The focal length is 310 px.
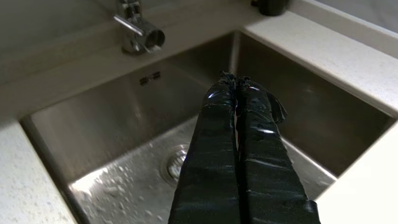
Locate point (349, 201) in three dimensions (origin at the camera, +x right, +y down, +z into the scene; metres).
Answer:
(0.192, 0.114, 0.393)

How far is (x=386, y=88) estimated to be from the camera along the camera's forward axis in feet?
1.862

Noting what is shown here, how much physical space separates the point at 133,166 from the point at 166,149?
83 millimetres

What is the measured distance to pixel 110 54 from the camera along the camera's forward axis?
0.639 meters

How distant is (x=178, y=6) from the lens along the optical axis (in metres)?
0.721

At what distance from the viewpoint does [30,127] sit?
515mm

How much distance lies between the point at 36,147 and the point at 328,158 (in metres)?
0.571

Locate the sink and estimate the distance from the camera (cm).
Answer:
[125, 109], 63.9 cm

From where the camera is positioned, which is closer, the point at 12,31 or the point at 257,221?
the point at 257,221

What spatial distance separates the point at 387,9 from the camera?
2.069 ft

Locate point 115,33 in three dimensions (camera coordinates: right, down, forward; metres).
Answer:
(-0.172, -0.162, 0.648)

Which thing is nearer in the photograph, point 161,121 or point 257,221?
point 257,221

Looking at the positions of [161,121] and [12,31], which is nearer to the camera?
[12,31]

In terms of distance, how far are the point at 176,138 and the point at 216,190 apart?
667mm

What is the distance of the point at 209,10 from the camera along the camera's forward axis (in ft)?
2.539

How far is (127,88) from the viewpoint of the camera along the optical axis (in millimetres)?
618

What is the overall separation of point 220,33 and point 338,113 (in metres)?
0.308

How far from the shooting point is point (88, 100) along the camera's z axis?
0.573 meters
